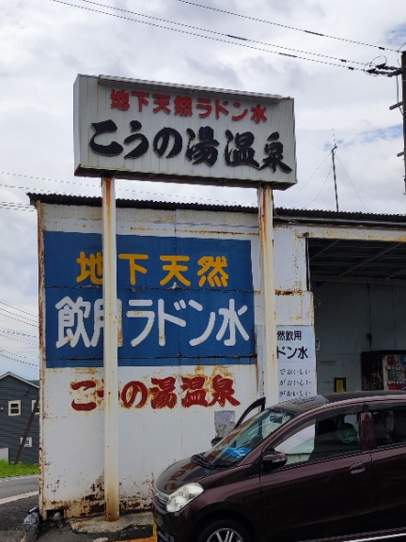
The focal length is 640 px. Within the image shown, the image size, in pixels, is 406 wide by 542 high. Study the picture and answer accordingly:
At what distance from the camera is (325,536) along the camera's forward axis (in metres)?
6.43

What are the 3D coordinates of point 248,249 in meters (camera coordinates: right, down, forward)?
(0.74, -0.35, 10.53)

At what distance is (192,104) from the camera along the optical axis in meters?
10.1

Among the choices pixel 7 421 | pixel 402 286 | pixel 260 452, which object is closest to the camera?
pixel 260 452

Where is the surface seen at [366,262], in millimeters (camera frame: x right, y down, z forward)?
(3631, -182, 14368)

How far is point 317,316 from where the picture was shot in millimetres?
16277

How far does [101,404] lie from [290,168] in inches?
185

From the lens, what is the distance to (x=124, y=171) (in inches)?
377

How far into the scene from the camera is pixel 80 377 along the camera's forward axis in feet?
30.7

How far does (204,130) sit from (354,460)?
5.59 meters

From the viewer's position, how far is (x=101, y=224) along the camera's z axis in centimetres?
997

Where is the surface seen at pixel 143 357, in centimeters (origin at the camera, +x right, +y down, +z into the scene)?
(-90, 131, 970)

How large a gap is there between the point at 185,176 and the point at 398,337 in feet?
30.6

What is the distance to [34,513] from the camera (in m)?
8.85

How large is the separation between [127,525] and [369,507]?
12.0 ft

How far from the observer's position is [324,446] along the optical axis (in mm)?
6687

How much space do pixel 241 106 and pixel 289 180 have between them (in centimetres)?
140

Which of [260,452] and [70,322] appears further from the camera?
[70,322]

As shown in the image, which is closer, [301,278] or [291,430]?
[291,430]

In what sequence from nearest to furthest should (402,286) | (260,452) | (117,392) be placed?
(260,452), (117,392), (402,286)

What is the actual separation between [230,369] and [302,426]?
339cm

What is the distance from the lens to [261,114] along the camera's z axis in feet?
34.1
